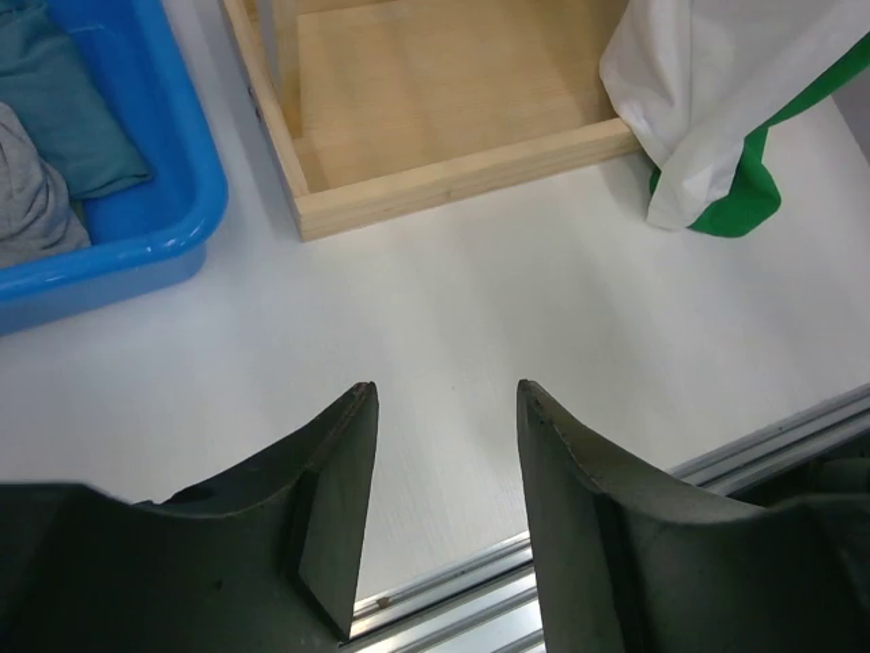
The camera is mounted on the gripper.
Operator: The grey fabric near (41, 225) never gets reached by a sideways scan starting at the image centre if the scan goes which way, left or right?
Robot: Right.
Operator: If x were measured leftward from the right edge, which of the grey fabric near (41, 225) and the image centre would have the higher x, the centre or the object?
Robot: The object.
